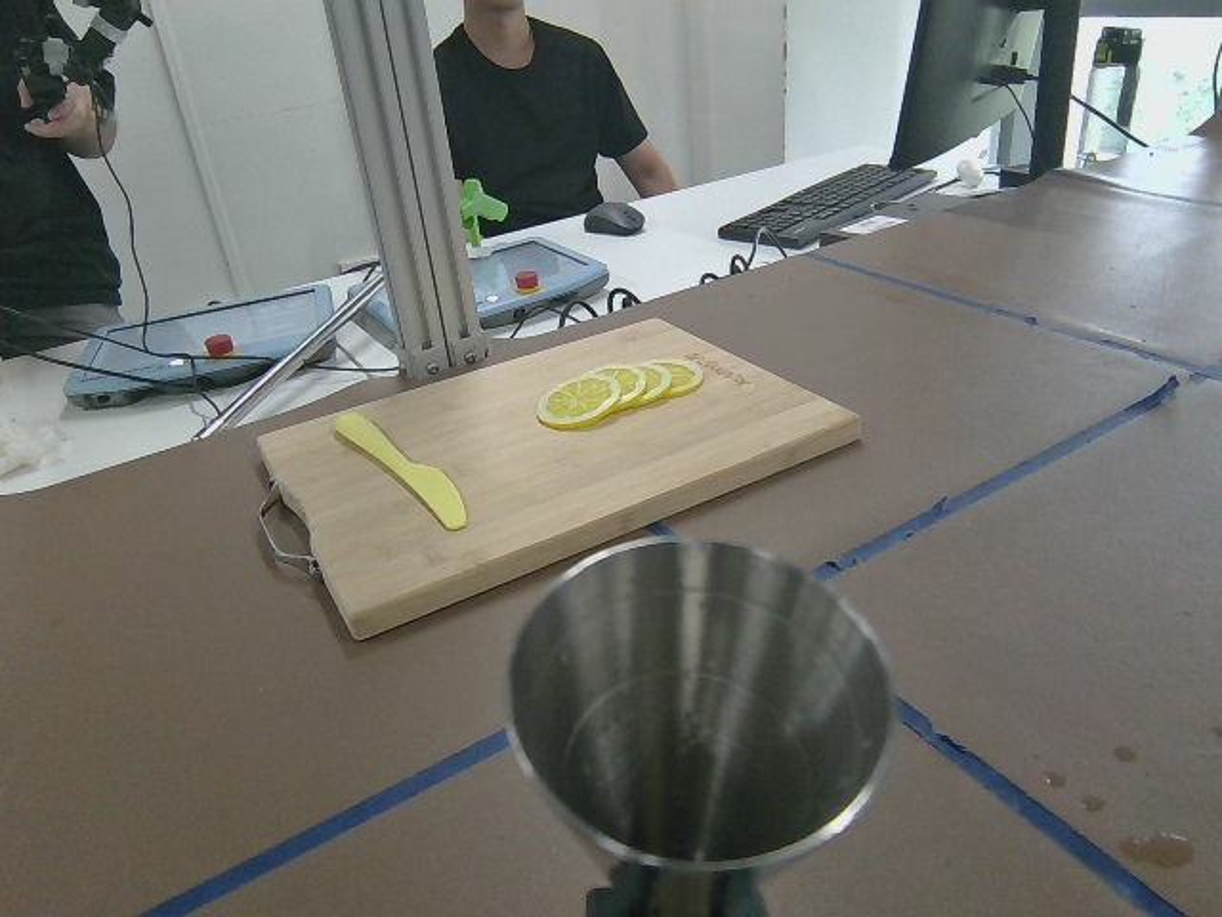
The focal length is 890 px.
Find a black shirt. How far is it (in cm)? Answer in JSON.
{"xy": [527, 128], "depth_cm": 180.2}
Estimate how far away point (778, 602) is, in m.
0.143
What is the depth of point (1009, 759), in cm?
34.0
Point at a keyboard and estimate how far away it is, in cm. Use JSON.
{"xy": [833, 201], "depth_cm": 139.2}
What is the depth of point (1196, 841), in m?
0.303
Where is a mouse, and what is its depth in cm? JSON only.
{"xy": [613, 218], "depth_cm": 140.2}
